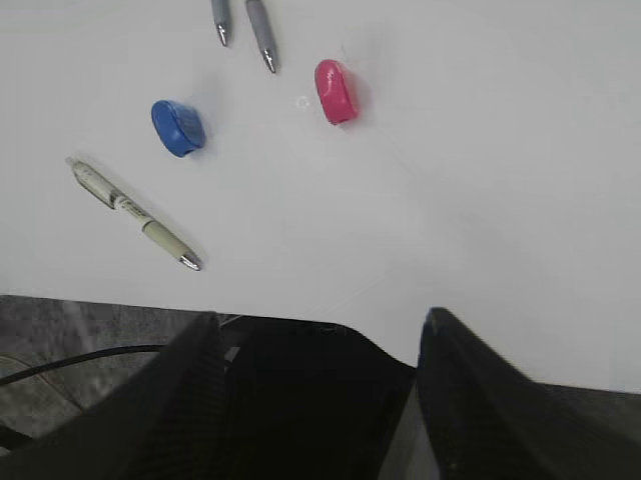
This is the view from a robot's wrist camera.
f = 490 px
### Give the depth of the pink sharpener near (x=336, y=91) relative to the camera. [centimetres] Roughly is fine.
Approx. 31cm.

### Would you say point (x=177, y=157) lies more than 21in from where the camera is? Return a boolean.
False

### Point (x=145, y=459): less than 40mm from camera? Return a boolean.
False

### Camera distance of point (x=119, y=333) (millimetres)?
Approx. 1289mm.

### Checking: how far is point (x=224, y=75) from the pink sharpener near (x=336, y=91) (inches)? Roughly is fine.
Approx. 4in.

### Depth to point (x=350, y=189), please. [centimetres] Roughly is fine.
Approx. 34cm.

